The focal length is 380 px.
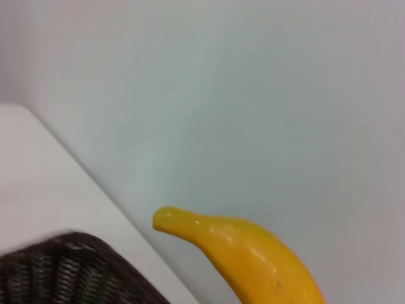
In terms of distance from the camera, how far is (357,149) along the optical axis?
13.81 inches

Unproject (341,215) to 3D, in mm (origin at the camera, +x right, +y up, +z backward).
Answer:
(130, -60, -372)

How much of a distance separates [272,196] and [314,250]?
6.9cm

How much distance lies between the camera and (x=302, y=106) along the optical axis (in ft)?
1.227

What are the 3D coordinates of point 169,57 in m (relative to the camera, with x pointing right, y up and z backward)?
(-0.046, 0.118, -0.473)

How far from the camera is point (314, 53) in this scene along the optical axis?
14.04 inches

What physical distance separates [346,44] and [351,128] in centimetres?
7.4

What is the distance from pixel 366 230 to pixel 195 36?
0.273 metres

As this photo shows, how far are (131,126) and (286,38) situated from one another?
26.6 cm

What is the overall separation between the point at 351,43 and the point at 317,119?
0.074m

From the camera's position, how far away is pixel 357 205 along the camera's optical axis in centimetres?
36.1

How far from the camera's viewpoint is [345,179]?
14.31 inches

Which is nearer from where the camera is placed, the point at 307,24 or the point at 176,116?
the point at 307,24

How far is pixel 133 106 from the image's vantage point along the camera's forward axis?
53.5 centimetres

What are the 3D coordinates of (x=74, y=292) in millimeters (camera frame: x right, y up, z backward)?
(-150, -160, -441)

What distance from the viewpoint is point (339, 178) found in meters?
0.367

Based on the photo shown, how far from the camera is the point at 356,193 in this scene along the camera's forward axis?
0.360 m

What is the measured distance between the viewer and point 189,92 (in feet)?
1.523

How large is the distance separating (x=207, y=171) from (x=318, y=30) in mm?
207

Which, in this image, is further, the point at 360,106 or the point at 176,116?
the point at 176,116
